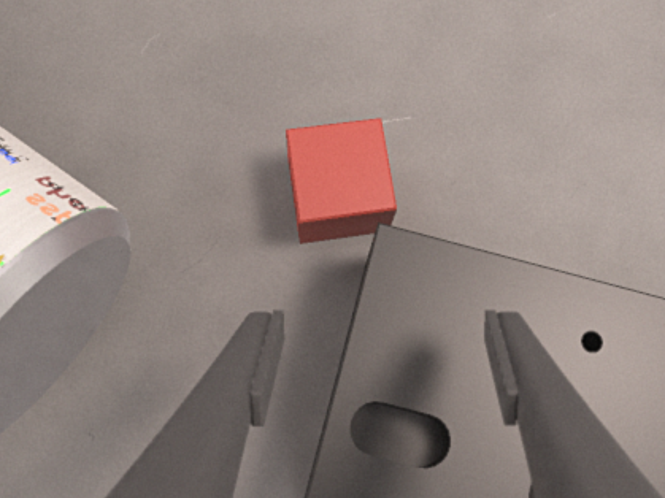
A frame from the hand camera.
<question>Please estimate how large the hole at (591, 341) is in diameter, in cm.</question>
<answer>0.5cm</answer>
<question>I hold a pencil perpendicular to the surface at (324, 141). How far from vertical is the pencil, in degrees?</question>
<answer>0°</answer>
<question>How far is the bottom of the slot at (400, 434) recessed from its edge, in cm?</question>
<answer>1.0cm</answer>
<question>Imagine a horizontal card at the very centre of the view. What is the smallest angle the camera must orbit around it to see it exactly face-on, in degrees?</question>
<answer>12°</answer>
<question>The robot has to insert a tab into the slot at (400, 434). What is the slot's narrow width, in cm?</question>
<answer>1.1cm</answer>
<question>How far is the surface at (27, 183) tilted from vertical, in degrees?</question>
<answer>39°</answer>
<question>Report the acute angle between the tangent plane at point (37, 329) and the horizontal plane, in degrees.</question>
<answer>90°</answer>
